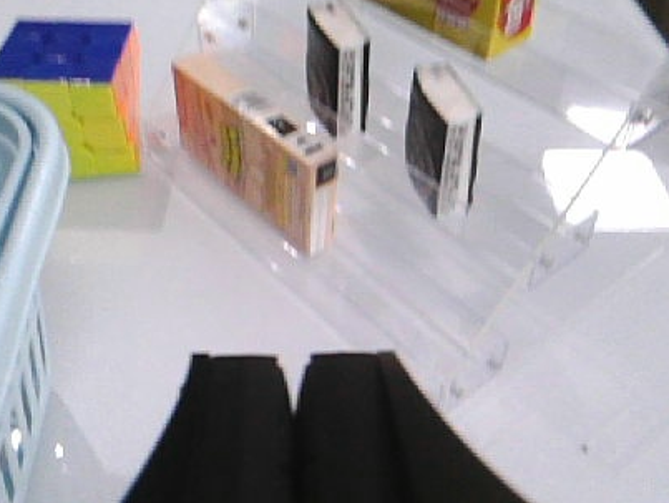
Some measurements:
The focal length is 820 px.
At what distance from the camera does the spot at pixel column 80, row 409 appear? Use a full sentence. Measured from the camera, the spot at pixel column 80, row 409 is 46.2 cm away.
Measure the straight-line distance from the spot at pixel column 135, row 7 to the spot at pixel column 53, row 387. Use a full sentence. A straight line from the spot at pixel column 135, row 7 to the spot at pixel column 53, row 387 would be 44.8 cm long.
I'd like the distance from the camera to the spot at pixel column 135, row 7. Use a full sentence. In camera coordinates, the spot at pixel column 135, row 7 has a depth of 78.3 cm.
